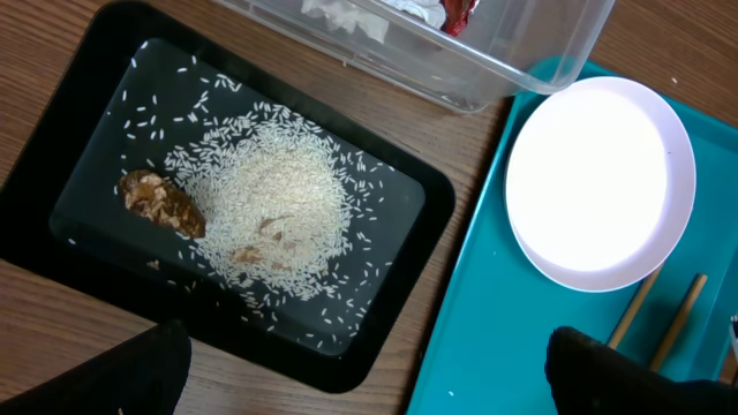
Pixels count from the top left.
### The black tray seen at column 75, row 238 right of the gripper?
no

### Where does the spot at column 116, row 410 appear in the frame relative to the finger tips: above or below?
below

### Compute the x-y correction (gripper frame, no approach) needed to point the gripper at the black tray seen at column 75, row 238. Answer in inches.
left 8.5 inches; down 2.6 inches

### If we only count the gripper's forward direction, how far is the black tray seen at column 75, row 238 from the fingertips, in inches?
~6.5 inches

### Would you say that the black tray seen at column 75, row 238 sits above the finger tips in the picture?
yes

